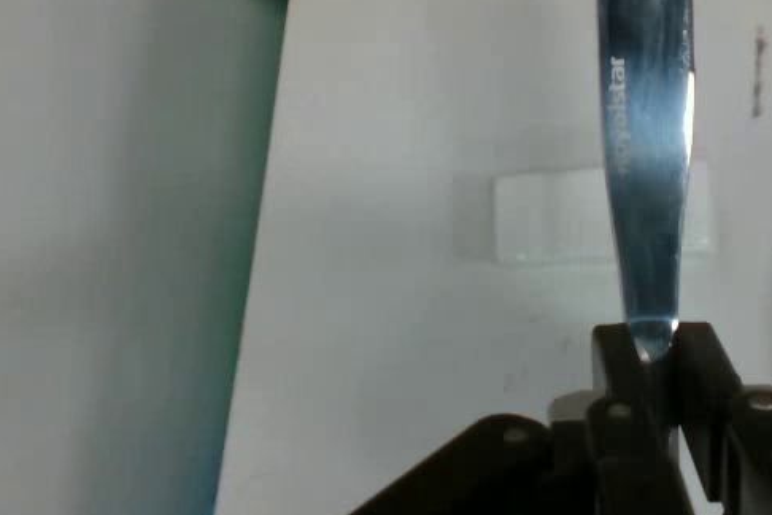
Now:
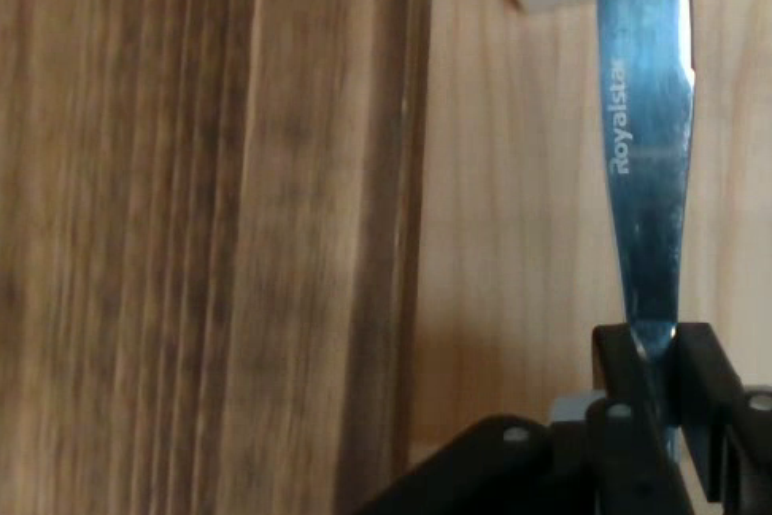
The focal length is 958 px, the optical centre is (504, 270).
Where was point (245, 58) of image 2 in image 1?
out of view
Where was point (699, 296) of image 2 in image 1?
out of view
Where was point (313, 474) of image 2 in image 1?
out of view
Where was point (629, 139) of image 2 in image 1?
moved
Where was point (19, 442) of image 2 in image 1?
out of view
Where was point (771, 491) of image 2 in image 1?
on the gripper
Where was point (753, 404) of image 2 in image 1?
on the gripper
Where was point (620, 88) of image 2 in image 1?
moved
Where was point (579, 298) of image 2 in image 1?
out of view
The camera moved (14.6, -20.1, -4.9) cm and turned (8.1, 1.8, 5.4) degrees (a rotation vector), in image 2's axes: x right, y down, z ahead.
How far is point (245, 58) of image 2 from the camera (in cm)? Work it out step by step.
Same point in image 1: out of view, so can't triangulate
Estimated depth ≈ 28.3 cm
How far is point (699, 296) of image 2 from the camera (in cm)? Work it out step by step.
Same point in image 1: out of view, so can't triangulate
Estimated depth ≈ 35.2 cm
